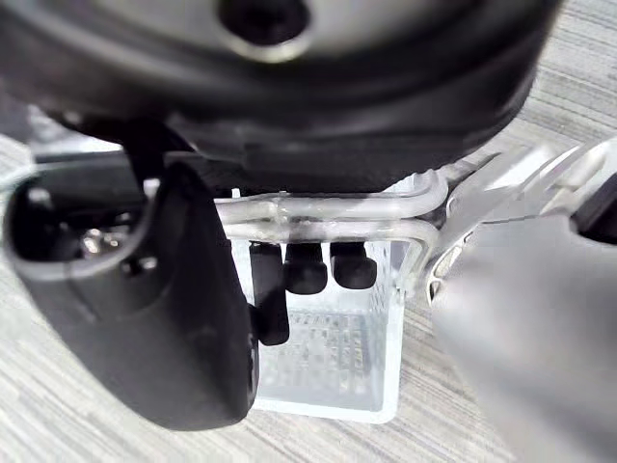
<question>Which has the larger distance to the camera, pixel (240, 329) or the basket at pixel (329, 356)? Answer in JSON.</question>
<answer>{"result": "basket at pixel (329, 356)"}</answer>
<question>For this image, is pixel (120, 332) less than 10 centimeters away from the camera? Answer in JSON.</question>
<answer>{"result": true}</answer>
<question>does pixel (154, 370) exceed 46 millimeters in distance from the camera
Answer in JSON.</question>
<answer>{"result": true}</answer>
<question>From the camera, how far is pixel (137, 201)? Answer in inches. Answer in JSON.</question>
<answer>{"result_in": 2.1}</answer>
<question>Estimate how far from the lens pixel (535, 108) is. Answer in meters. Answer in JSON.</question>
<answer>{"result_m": 0.563}</answer>
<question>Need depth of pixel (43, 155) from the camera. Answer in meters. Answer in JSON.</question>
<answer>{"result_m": 0.049}</answer>
